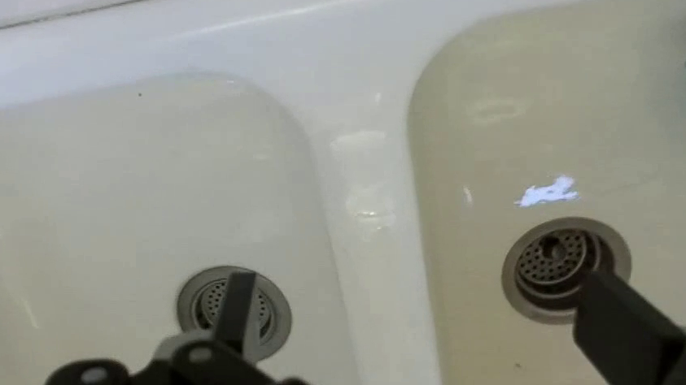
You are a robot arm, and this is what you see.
### Tell me if pixel <130, 123> is beyond 9 inches from the camera.
yes

### which is nearer, pixel <42, 137> or the white double sink @ <379, 248>
That would be the white double sink @ <379, 248>.

### Please report the distance between the lens and pixel <293, 132>.
It's about 12.9 inches away.

### How much distance separates the camera from pixel <293, 330>?
About 22.9 inches from the camera.

### In this picture, how far from the camera is pixel <315, 256>?
21.5 inches, roughly.

### What's the straight distance from the white double sink @ <379, 248> over to pixel <293, 132>?
Roughly 3.4 inches.

### When you look at this picture and think about how far things are from the camera, which would you say is nearer, pixel <633, 62> or pixel <120, 75>?
I'd say pixel <120, 75>.

### How far is pixel <633, 62> away from pixel <315, 256>?
Looks like 11.8 inches.

